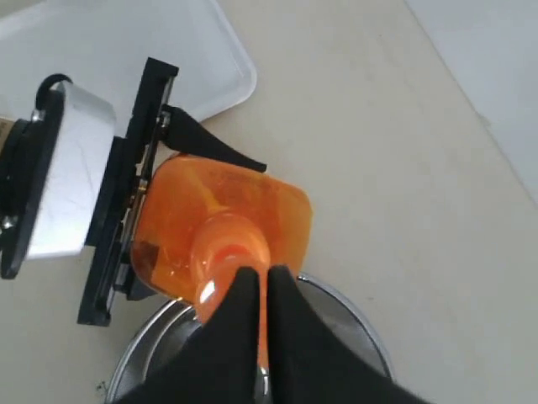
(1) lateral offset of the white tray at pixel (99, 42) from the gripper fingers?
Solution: Left 6.3 inches.
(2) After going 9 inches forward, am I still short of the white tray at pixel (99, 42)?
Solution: Yes.
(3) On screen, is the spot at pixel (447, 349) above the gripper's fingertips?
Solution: No.
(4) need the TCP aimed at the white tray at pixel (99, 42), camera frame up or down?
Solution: Up.
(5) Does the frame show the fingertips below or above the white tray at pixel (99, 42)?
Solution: Below.
